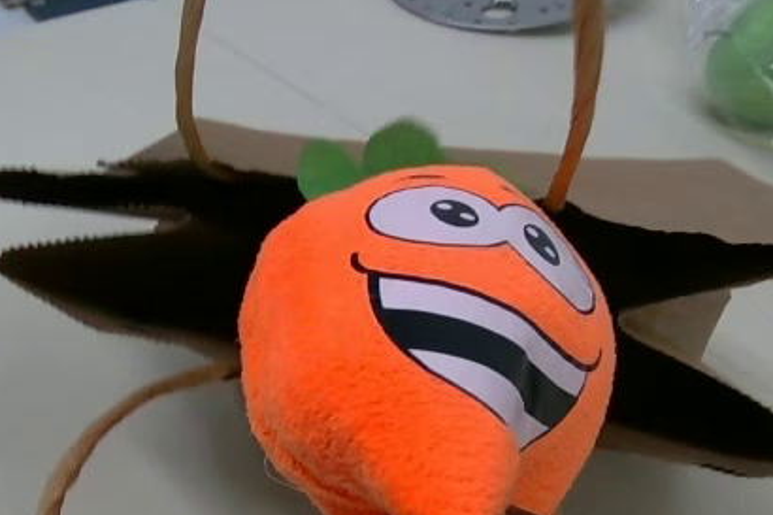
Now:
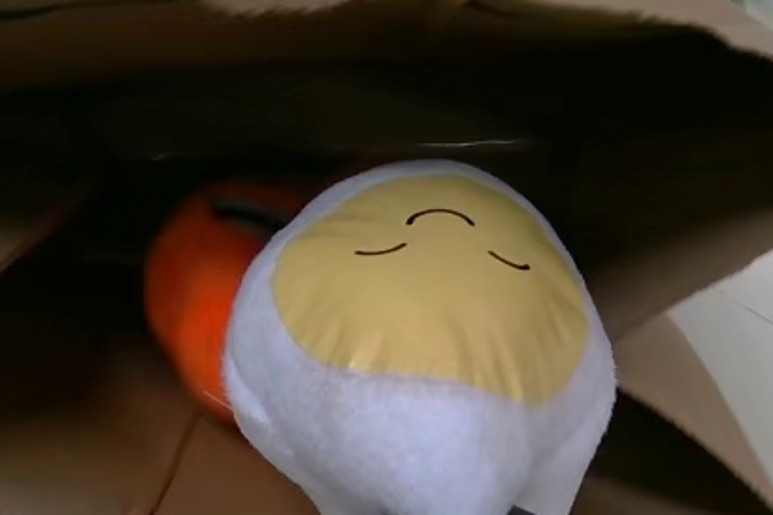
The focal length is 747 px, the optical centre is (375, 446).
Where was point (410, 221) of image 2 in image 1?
moved
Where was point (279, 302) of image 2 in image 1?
moved
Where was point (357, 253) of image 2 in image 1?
moved
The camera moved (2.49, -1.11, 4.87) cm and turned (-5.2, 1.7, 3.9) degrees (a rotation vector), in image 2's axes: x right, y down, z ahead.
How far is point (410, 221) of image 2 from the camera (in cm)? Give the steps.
Match in image 1: it moved, so can't triangulate
Estimated depth ≈ 11.2 cm
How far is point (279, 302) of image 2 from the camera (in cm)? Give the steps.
Match in image 1: it moved, so can't triangulate
Estimated depth ≈ 10.8 cm
